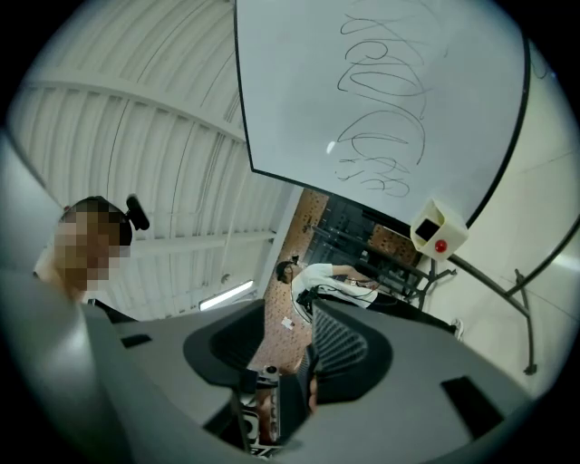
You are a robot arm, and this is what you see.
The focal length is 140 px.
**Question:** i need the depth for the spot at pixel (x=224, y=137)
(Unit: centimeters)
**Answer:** 146.6 cm

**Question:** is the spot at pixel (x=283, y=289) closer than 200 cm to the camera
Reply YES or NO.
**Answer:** NO

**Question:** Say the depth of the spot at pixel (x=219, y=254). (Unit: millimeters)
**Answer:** 2295 mm

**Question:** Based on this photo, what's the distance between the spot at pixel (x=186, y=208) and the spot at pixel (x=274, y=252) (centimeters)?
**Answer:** 217.2 cm

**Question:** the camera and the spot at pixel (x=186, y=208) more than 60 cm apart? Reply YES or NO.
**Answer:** YES

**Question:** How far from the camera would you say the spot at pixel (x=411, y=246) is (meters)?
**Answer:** 1.979 m

